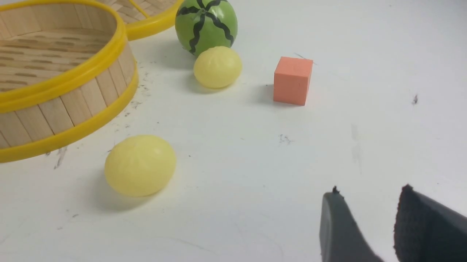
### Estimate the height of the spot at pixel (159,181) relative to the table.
1.7cm

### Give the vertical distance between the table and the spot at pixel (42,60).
3.0cm

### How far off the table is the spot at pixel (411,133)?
0.0cm

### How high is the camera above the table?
21.8cm

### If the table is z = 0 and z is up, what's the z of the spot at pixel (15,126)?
3.5cm

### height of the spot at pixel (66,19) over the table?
4.3cm

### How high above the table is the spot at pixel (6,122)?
4.1cm

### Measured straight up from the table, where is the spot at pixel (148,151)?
3.6cm

